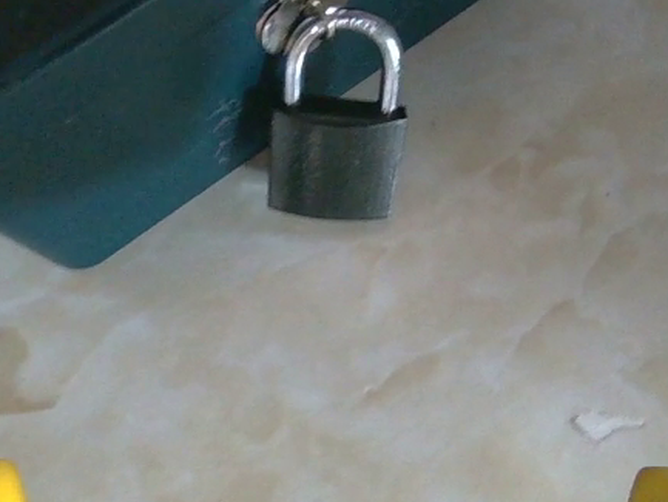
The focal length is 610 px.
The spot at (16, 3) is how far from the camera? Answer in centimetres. ~9.6 centimetres.
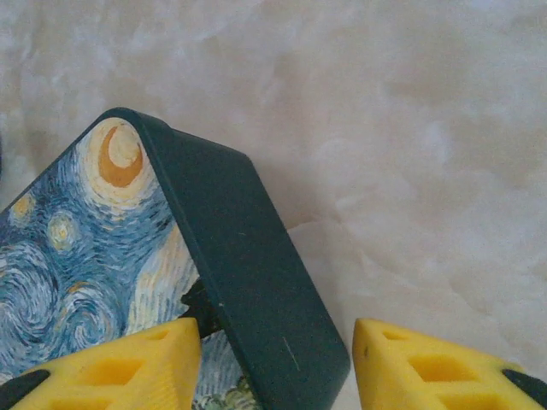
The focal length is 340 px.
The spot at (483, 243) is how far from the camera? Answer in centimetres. ~13.0 centimetres.
